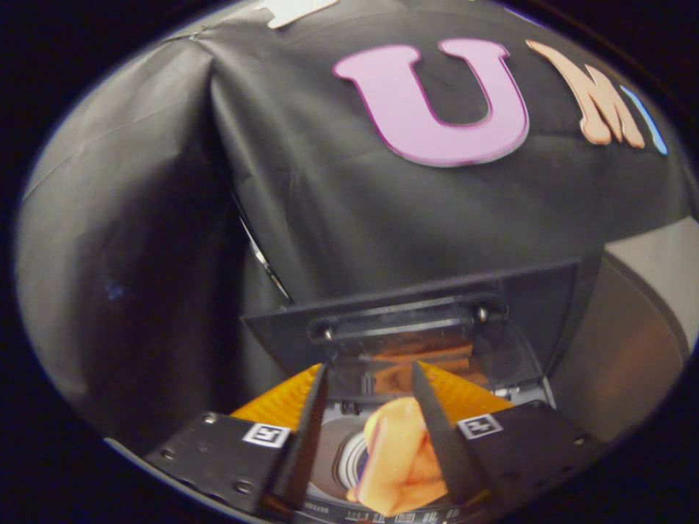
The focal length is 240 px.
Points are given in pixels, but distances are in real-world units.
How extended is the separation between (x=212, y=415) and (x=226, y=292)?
315 millimetres

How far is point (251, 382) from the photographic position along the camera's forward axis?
357 millimetres

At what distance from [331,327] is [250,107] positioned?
0.419 metres

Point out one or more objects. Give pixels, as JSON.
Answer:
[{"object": "orange garment", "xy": [400, 458]}]

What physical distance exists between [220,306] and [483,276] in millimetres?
359

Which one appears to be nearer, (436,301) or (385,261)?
(436,301)

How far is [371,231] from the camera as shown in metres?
0.421

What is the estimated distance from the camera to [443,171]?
1.100ft

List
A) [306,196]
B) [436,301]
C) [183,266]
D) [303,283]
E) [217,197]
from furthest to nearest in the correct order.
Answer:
[303,283], [306,196], [217,197], [183,266], [436,301]

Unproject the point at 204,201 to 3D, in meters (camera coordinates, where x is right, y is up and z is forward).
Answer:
(-0.224, 0.108, 0.307)

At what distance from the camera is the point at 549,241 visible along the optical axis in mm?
330

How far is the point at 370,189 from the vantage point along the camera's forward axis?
382 mm

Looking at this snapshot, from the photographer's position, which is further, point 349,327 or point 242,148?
point 242,148

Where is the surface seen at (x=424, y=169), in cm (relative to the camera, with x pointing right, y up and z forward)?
(11.7, 17.2, 34.2)

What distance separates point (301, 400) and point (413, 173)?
372 mm

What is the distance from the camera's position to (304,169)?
0.377 metres

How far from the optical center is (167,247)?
25.0 centimetres

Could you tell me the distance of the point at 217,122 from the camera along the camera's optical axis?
11.57 inches
